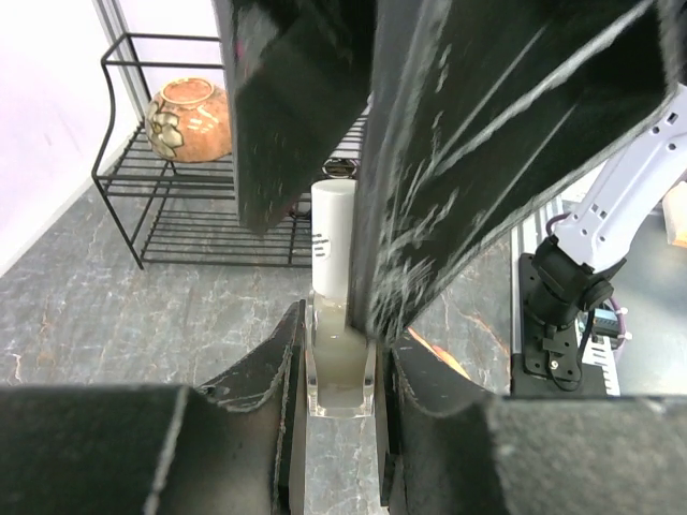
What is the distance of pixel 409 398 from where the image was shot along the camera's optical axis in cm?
8.6

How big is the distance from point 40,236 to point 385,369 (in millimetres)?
712

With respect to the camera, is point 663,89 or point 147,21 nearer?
point 663,89

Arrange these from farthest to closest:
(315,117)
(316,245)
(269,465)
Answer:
(315,117) > (316,245) > (269,465)

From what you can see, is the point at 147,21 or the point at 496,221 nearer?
the point at 496,221

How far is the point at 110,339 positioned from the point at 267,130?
19.96 inches

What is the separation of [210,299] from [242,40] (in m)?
0.501

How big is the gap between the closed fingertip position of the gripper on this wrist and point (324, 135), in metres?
0.063

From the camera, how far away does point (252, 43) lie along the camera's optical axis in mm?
119

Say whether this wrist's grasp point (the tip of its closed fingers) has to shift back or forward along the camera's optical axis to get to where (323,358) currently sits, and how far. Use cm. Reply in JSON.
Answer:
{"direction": "back", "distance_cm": 3.1}

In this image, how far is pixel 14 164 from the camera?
2.004 feet

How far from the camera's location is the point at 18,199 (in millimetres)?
625

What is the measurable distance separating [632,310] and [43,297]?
821mm

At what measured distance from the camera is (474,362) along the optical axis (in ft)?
1.751

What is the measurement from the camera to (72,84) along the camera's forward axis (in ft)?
2.236

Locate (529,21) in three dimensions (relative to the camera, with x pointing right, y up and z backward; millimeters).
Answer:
(31, 41, -71)

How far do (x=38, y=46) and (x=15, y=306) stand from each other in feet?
1.245

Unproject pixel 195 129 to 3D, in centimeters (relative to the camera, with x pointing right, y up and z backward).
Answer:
(-18.8, 15.9, -51.3)

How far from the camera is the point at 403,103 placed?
66 mm

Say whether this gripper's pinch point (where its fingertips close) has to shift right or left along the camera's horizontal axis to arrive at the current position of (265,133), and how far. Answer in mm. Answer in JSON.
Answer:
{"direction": "left", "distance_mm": 25}

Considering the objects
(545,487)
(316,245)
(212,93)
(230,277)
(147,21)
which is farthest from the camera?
(147,21)

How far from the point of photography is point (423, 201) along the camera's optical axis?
0.078 meters

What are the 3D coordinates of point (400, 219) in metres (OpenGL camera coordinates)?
(0.009, 0.007, -0.077)

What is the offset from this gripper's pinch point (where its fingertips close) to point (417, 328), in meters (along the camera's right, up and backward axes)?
(0.092, -0.075, -0.413)

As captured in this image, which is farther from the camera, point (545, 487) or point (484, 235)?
point (484, 235)

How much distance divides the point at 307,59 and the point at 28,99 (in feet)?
2.253

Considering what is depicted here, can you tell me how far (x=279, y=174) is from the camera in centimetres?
14.5
